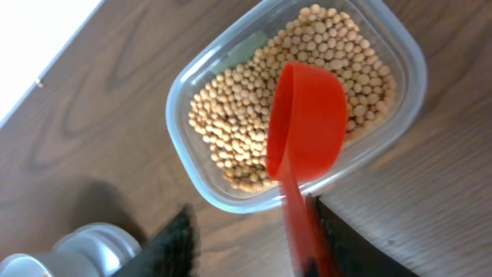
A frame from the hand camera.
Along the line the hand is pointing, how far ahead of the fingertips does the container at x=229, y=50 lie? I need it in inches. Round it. 5 in
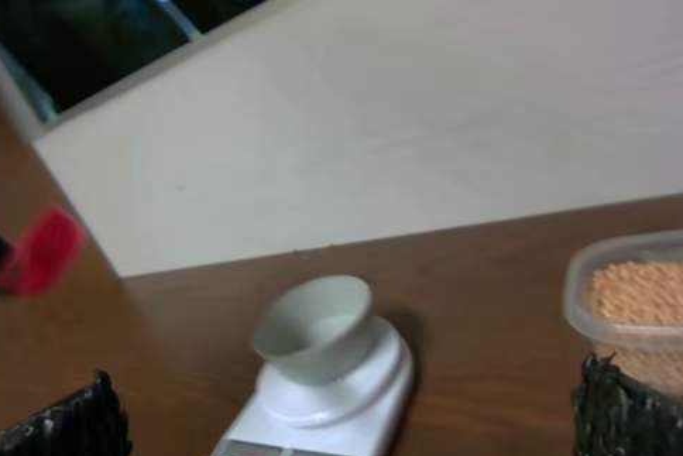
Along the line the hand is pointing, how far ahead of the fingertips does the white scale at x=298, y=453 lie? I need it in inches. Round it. 8 in
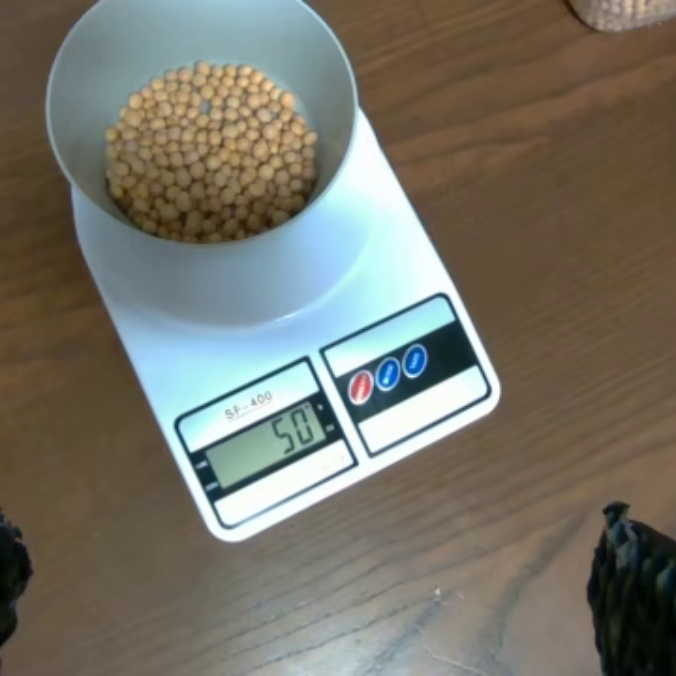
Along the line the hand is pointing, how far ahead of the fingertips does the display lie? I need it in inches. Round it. 6 in
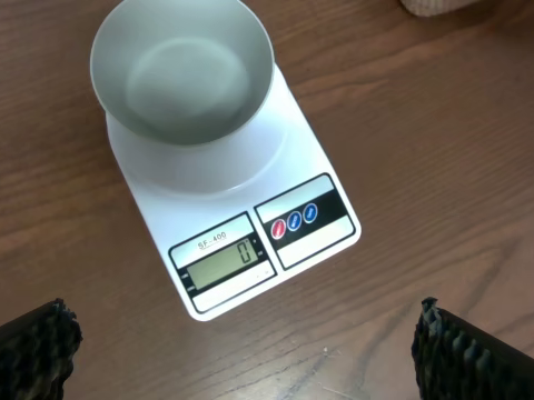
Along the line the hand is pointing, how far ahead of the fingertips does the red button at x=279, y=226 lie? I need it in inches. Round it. 7 in
